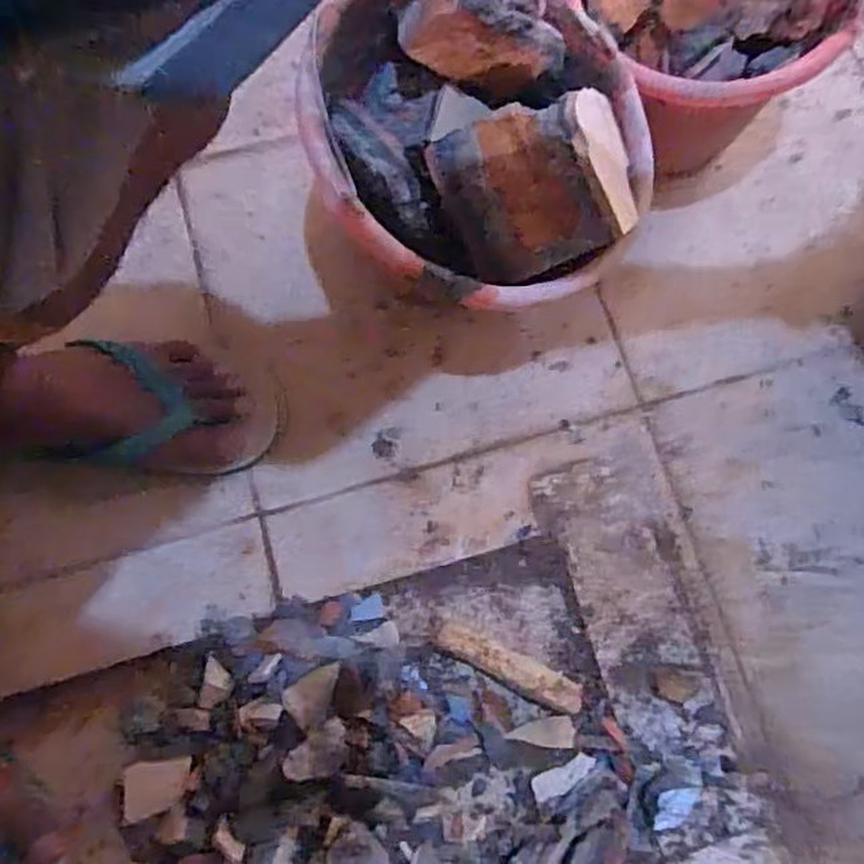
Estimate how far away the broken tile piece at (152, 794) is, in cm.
54.0
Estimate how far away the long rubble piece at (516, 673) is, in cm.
57.0
